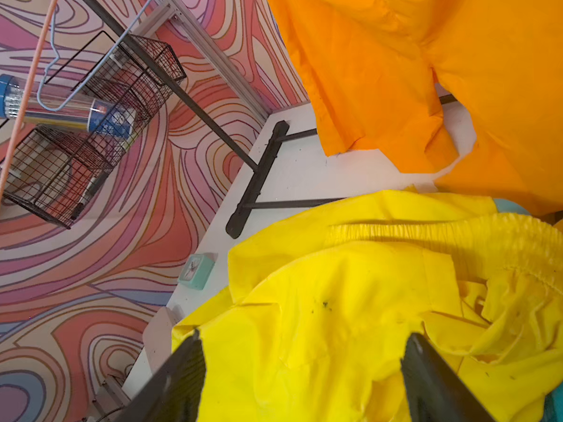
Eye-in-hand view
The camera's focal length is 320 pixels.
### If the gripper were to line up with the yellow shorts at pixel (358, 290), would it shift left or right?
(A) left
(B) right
(B)

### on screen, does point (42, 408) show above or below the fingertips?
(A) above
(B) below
(B)

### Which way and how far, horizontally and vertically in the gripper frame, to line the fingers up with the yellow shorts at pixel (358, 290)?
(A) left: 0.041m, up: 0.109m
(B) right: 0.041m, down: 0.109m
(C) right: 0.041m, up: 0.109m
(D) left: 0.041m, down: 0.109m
(B)

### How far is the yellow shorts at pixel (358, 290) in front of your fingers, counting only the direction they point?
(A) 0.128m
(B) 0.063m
(A)

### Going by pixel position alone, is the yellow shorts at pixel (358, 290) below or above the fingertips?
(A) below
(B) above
(B)

